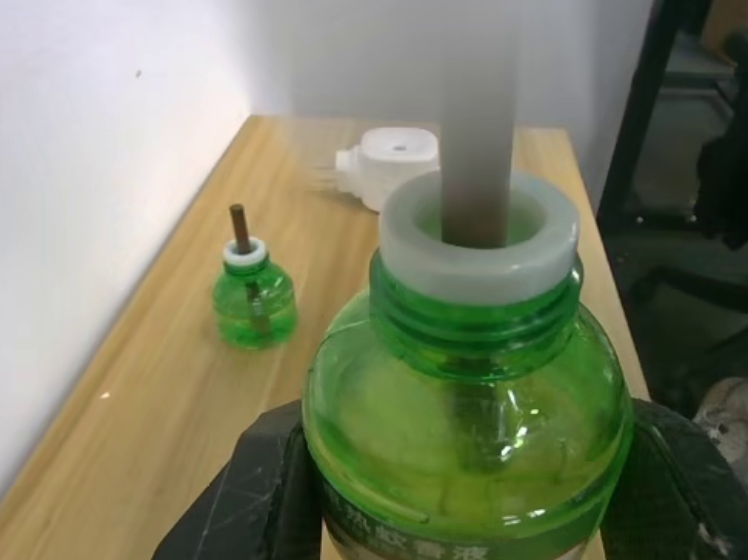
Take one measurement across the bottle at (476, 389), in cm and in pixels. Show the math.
Real size ≈ 4.0 cm
Edge pixels: (306, 429), (616, 358)
Apparent size = √((616 − 306)² + (429 − 358)²) = 318 px
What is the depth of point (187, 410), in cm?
32.0
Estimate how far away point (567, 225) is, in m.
0.064
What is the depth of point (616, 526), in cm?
8.5
